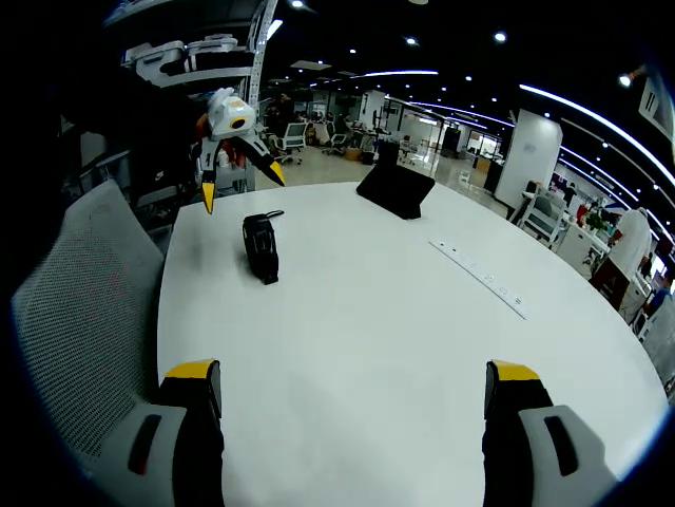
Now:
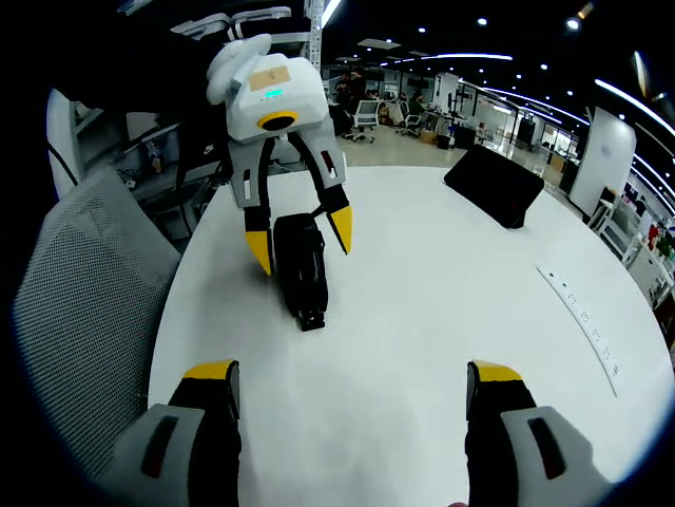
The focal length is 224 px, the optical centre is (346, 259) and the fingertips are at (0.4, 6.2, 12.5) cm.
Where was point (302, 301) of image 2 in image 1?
[262, 267]
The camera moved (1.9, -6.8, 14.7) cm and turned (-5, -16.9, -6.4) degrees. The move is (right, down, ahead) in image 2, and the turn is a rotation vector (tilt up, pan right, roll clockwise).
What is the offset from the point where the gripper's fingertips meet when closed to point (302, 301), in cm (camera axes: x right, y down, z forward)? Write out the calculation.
In image 1: (262, 267)
Lens distortion: small
Corrected for the turn = (262, 267) rotated by (5, 16.9, 6.4) degrees = (332, 242)
Shift in y = 242 - 301 = -59 px
Pixels from centre = 242 - 259 = -17 px
Depth = (focal length * move down - pixels from centre * move ahead) / shift = (224 * (-6.8) - (-17) * 14.7) / (-59) = (-1523.2 - (-249.9)) / (-59) = -1273.3 / (-59) = 21.6 cm
Right of the camera = (x - centre x) * depth / focal length = (302 - 346) * 21.6 / 224 = -4.2 cm
Down from the camera = (y - centre y) * depth / focal length = (301 - 259) * 21.6 / 224 = 4.0 cm
Offset = (right, down, depth) - fingertips = (-4.2, 4.0, 21.6) - (0.4, 6.2, 12.5) = (-4.6, -2.2, 9.1) cm
Would closing now pinch that exact spot? no
